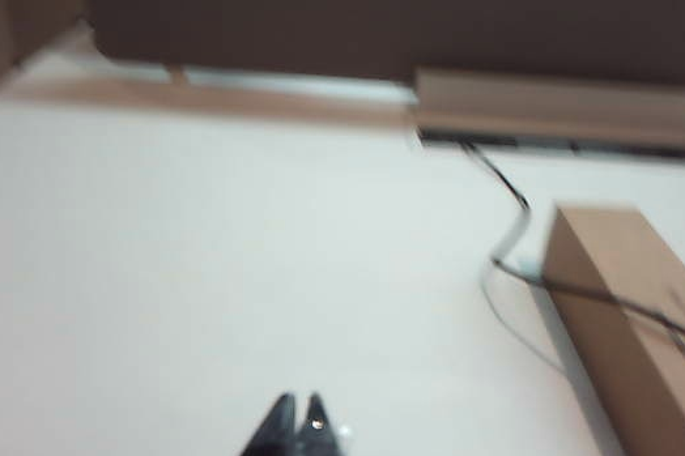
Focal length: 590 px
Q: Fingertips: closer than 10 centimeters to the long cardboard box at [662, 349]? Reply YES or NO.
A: NO.
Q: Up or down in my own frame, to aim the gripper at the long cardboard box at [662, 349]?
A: Down.
